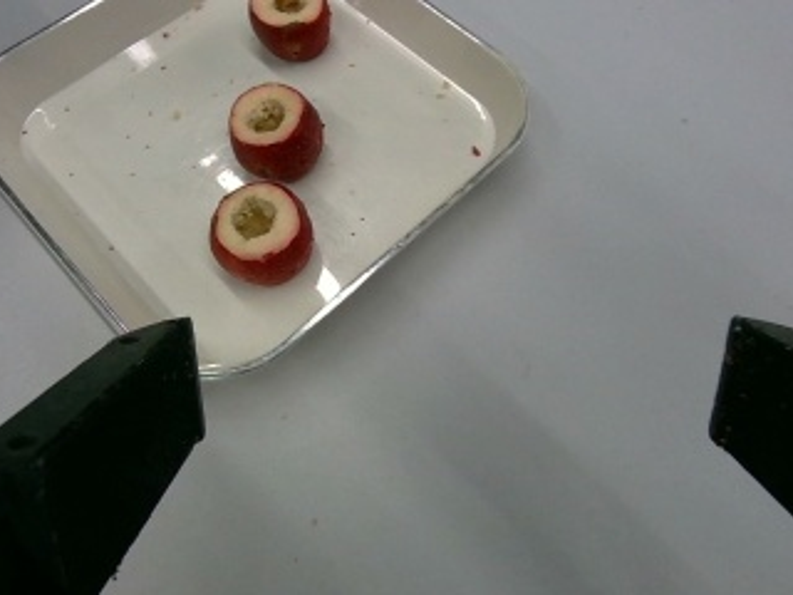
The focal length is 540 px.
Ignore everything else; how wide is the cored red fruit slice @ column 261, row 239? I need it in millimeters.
28 mm

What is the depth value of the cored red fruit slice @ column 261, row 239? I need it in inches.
6.1 in

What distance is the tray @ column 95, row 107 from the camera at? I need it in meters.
0.196 m

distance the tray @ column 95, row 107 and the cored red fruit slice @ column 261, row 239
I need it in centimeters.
9.9 cm

